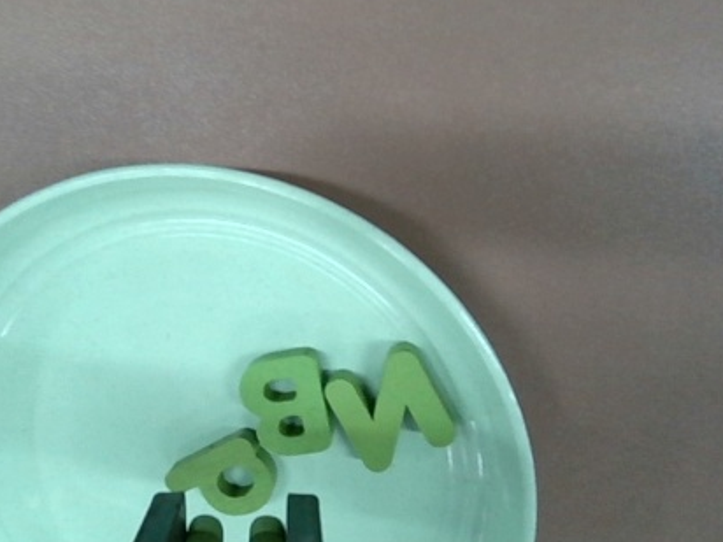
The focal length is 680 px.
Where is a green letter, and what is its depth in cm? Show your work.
Position in the image: (408, 390)
Opposite edges: (345, 434), (434, 385)
Size in the image = √((434 - 345)² + (434 - 385)²) = 102 px
Real size ≈ 3.0 cm
Distance from the camera = focal length × real size / size in the image = 680 × 3.0 / 102 = 20.0 cm
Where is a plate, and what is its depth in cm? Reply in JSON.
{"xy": [72, 353], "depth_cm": 21.7}
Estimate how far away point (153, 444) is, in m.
0.22
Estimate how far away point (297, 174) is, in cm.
20.0
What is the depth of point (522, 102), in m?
0.19
